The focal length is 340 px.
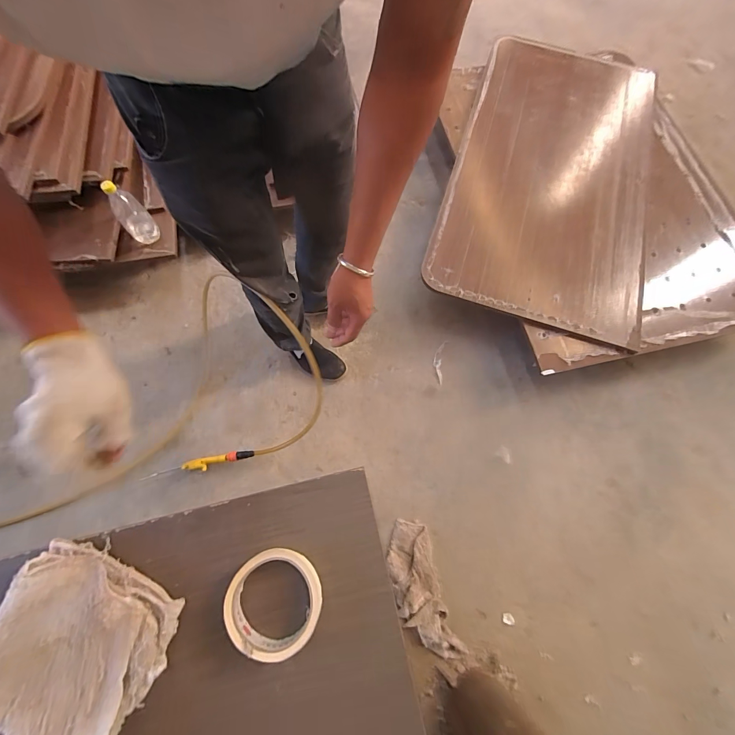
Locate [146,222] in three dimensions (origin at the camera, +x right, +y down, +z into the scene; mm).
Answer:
(-665, -435, 1034)

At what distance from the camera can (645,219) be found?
1136 mm

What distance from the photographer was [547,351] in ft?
3.41

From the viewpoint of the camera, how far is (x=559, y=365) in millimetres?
1028

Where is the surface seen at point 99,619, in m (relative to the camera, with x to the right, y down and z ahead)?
(-0.256, 0.240, 0.329)

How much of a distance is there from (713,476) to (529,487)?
0.54m

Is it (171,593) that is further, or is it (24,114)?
(24,114)

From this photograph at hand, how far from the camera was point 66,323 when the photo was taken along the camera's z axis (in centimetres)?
35.5

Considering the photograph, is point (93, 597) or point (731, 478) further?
point (731, 478)

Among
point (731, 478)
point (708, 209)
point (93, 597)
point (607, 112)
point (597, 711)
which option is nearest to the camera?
point (93, 597)

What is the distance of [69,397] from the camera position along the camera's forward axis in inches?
12.20

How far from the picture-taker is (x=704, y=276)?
1.10 meters

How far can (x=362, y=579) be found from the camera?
375 mm

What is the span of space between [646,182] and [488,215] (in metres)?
0.58

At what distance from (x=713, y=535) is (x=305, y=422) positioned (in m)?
1.21

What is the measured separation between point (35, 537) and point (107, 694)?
963 mm

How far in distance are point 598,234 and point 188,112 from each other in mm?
1189

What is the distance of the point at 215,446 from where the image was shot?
1.02 meters

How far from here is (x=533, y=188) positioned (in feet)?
3.96

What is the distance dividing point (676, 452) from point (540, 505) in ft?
1.50

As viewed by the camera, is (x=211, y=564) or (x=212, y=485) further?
(x=212, y=485)

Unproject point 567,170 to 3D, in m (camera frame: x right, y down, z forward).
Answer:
(0.752, -0.741, 1.291)

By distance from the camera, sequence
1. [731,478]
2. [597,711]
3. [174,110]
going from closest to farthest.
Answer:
[174,110]
[597,711]
[731,478]
